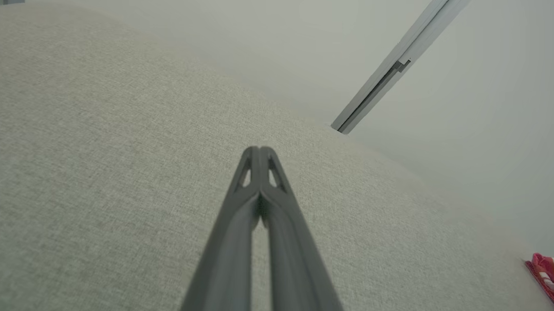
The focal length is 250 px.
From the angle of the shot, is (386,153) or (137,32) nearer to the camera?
(137,32)

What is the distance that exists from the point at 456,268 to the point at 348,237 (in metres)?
0.163

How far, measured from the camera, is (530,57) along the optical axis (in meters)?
0.613

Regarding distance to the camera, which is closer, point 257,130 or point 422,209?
point 257,130

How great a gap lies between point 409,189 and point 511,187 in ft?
2.424

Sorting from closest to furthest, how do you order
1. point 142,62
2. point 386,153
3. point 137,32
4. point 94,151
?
point 94,151 < point 142,62 < point 137,32 < point 386,153

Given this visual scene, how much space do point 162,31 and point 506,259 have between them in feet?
2.900

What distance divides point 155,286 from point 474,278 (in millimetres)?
361

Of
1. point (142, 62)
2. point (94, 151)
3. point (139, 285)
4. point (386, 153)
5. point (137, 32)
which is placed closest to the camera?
point (139, 285)

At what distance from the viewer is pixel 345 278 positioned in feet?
0.731

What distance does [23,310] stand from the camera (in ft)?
0.385

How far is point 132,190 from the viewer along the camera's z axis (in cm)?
18.2

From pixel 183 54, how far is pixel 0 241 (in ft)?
1.106

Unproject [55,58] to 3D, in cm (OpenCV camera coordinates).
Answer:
(-23.1, -10.1, 23.7)

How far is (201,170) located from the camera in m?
0.225

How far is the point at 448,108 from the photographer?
0.717m

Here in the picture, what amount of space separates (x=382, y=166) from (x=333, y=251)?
0.237 meters

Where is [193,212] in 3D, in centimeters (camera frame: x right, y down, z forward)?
(-6.4, 4.3, 19.4)

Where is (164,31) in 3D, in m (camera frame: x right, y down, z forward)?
(-0.309, -0.342, 0.651)

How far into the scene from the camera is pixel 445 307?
0.846 ft

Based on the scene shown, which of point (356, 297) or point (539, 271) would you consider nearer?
point (356, 297)

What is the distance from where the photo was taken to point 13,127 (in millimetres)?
167

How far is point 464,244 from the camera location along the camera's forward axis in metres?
0.366
